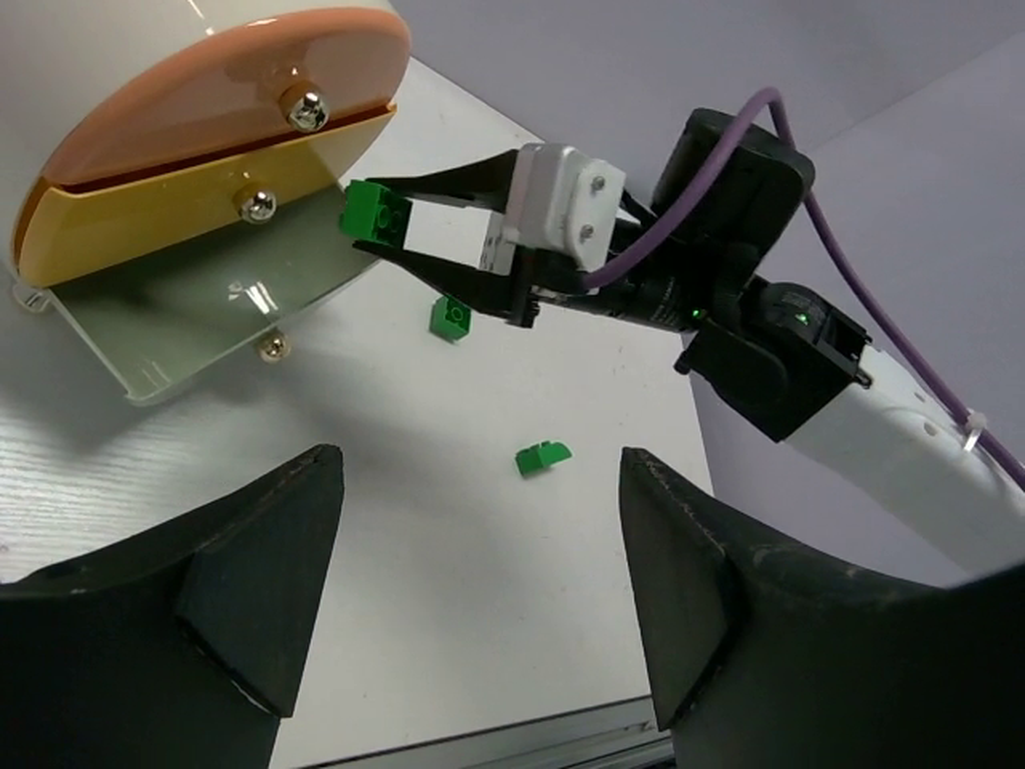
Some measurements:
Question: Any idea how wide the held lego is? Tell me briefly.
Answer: Just about 4 cm.

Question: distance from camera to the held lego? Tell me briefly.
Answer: Somewhere near 36 cm.

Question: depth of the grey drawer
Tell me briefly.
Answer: Roughly 35 cm.

